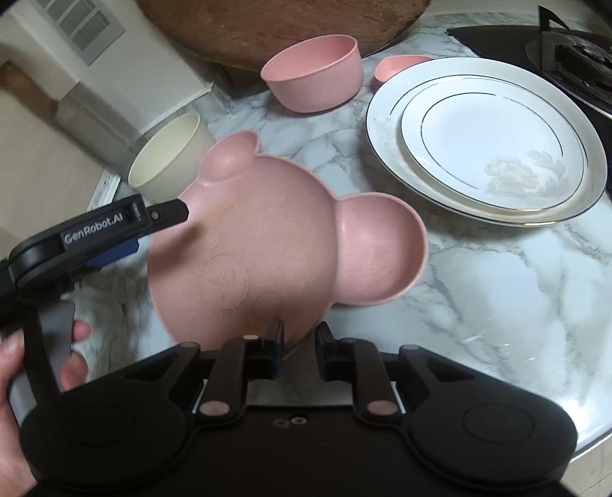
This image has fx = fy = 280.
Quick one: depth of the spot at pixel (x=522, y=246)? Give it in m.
Somewhere near 0.15 meters.

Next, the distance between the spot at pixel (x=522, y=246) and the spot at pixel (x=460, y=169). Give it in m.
approx 0.07 meters

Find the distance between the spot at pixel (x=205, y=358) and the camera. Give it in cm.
Around 9 centimeters.

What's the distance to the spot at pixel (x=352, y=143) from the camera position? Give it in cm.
It's 25 centimeters away.

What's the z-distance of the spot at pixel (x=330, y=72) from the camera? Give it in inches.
It's roughly 9 inches from the lens.

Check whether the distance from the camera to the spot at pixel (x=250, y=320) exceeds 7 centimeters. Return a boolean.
true

